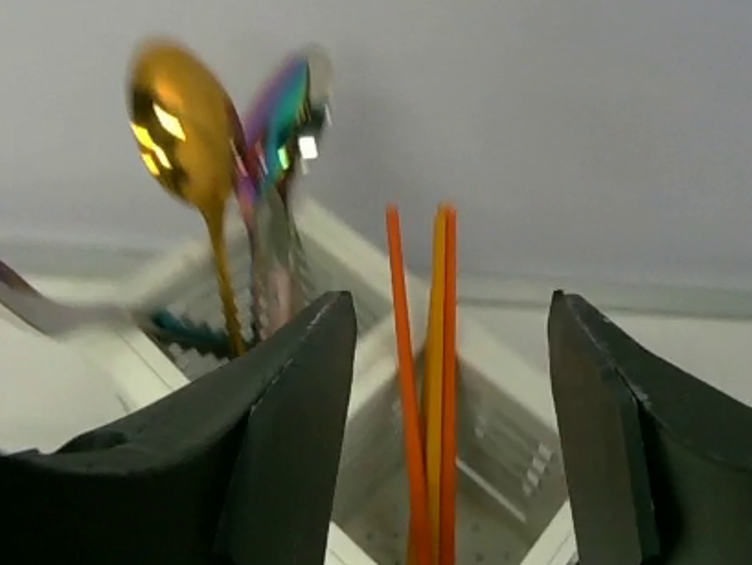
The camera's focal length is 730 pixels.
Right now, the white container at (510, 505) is 20 cm from the gripper tips.
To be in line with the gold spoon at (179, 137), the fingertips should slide 10 cm to the left.
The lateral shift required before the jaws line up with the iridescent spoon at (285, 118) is 7 cm to the left.
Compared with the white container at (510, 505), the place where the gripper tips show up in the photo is higher.
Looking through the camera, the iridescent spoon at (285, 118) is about 29 cm away.
